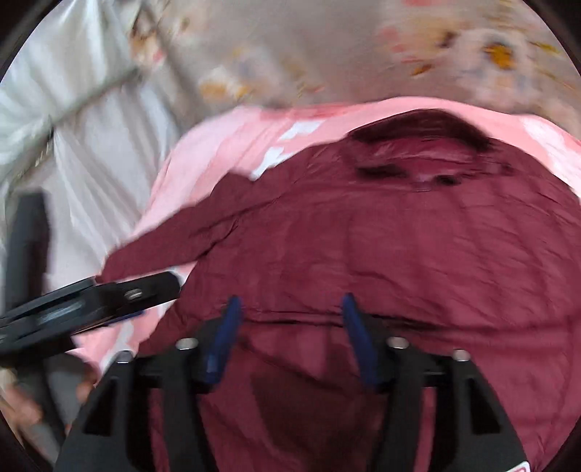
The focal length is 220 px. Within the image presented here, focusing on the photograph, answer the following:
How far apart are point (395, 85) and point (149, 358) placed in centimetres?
57.6

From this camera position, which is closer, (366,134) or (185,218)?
(366,134)

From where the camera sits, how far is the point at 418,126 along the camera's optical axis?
28.8 centimetres

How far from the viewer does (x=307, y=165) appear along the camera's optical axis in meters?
0.40

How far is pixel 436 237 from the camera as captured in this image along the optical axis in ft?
0.55

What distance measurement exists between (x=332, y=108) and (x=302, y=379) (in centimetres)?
59.1

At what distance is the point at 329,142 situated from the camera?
42.2cm

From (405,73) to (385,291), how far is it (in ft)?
1.53

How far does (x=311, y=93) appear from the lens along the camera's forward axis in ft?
1.59

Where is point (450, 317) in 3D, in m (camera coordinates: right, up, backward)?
(0.110, -0.049, -0.122)

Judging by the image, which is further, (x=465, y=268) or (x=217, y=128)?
(x=217, y=128)

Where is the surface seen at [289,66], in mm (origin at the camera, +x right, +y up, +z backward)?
(-4, 448, -432)

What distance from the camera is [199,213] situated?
0.43 metres

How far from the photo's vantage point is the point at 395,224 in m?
0.19

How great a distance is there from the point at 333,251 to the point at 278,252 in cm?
5.9

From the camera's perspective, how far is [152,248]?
1.415 ft

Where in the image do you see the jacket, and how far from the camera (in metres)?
[399, 253], 0.173 metres

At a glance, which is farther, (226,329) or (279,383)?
(279,383)
